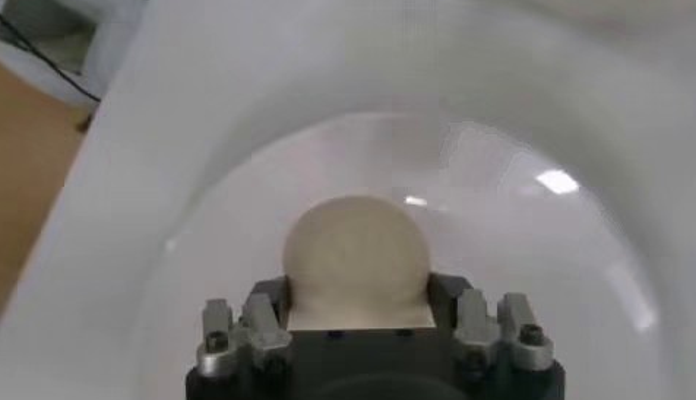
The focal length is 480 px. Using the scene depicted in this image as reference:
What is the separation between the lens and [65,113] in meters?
1.058

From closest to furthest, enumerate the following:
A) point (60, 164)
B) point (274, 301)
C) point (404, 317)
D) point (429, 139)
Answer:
1. point (274, 301)
2. point (404, 317)
3. point (429, 139)
4. point (60, 164)

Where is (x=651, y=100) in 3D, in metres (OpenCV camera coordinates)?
(0.203, -0.067, 0.317)

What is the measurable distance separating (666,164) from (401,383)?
278 millimetres

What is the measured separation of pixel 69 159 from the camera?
1.059 metres

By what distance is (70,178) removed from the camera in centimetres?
30.7

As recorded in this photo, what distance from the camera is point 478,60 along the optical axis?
0.315 meters

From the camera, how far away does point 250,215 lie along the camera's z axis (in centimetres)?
29.0

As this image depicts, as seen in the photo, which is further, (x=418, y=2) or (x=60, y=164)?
(x=60, y=164)

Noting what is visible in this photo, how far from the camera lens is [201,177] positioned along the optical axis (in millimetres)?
309

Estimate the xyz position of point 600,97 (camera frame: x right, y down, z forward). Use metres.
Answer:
(0.168, -0.069, 0.316)

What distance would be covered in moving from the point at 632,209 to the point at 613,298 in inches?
2.49

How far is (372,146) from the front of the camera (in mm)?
290

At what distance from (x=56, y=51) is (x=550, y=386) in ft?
3.361

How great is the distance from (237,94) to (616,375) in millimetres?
295

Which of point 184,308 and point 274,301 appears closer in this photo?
point 274,301

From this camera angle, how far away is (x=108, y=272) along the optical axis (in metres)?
0.306

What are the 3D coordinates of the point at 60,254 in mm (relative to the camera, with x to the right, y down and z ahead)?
(-183, 35, 305)

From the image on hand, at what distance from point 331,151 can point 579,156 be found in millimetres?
165

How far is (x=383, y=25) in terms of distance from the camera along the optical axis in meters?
0.314

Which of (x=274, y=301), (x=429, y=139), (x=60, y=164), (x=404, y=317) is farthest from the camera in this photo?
(x=60, y=164)

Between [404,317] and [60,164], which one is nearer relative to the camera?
[404,317]

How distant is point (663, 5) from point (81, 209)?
40.4 centimetres
